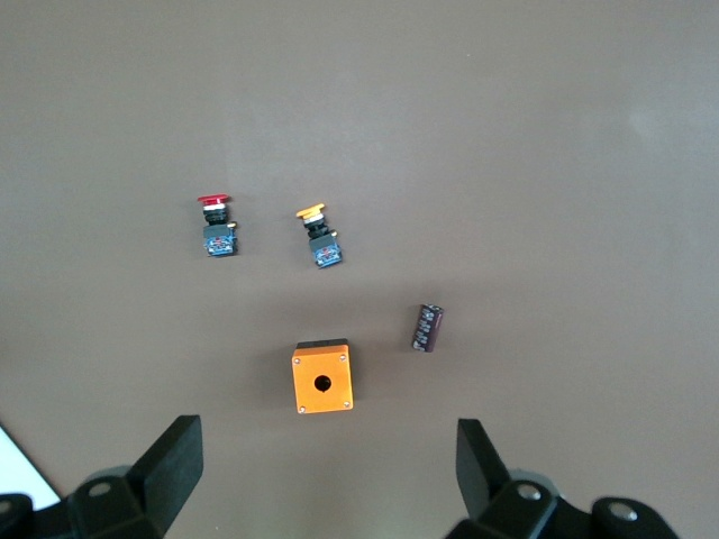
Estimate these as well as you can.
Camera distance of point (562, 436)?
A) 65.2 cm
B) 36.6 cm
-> A
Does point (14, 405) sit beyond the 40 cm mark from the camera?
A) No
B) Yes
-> B
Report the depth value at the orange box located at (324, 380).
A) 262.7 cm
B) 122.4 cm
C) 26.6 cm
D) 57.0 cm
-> D
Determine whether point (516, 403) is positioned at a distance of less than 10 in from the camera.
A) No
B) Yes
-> A
